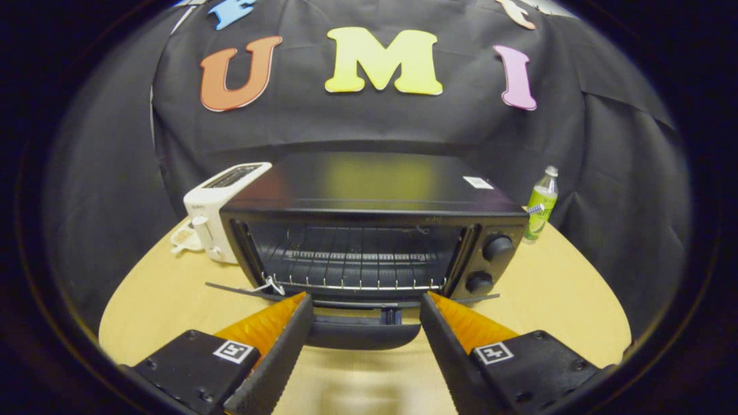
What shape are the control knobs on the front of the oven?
round

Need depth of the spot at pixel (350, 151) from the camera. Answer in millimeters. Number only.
602

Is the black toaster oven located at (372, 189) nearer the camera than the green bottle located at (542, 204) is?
yep

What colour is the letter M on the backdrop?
yellow

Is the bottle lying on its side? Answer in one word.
No

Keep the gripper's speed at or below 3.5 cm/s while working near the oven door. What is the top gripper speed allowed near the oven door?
The top gripper speed allowed near the oven door is 3.5 cm/s.

